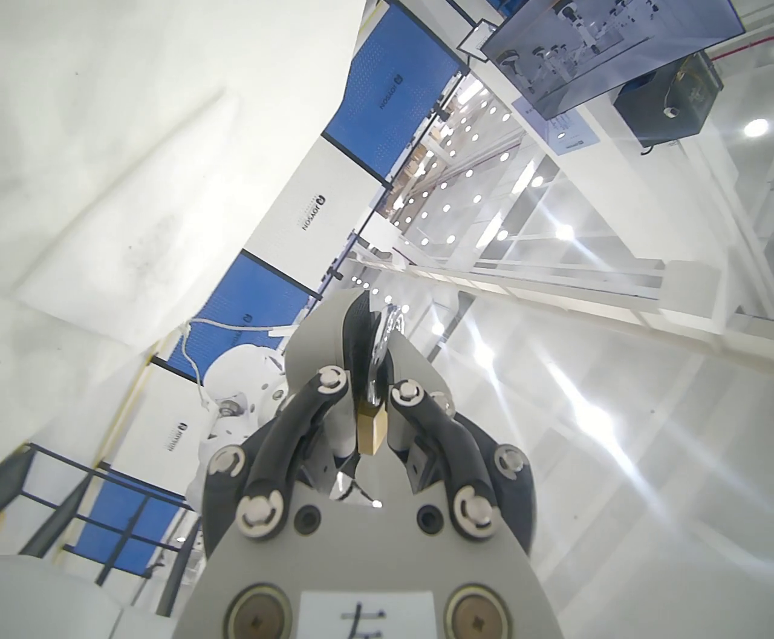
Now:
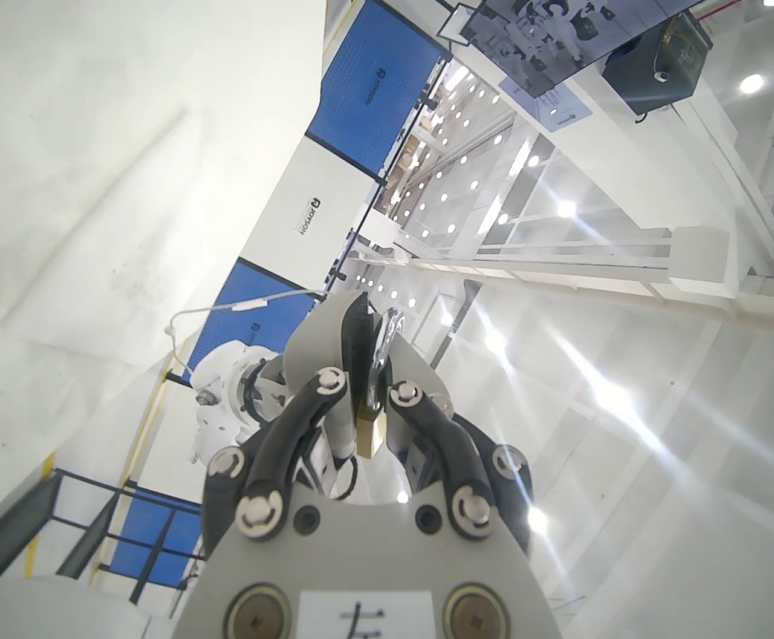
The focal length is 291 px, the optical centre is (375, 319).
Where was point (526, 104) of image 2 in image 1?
[537, 125]
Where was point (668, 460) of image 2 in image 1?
[642, 487]
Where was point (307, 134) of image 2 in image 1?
[323, 134]
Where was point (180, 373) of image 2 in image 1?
[166, 357]
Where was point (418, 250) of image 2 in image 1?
[416, 257]
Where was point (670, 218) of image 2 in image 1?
[665, 250]
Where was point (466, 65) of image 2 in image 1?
[482, 80]
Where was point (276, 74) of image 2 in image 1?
[307, 69]
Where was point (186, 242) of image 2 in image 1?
[198, 226]
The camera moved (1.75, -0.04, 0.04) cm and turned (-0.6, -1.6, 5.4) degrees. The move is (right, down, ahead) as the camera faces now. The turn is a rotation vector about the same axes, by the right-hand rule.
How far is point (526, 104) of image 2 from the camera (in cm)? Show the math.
Match in image 1: (537, 125)
Lens distortion: too large to triangulate
Depth ≈ 310.2 cm
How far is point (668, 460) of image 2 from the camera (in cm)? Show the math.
Match in image 1: (642, 487)
Lens distortion: too large to triangulate
Depth ≈ 442.3 cm
